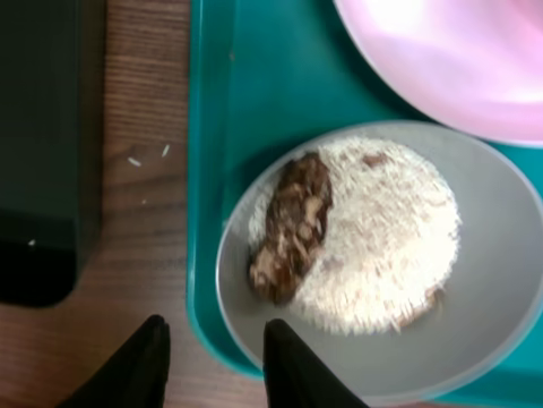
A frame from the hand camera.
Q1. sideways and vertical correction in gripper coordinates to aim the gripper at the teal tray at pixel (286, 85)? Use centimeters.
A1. 3.1 right / 4.8 up

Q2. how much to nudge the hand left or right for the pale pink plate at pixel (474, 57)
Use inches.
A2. 3.8 right

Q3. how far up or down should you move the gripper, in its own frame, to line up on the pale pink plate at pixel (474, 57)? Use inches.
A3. 2.4 up

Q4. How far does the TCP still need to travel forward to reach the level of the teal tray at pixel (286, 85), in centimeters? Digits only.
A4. 9.8

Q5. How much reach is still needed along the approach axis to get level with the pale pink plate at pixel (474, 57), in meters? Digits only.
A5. 0.076

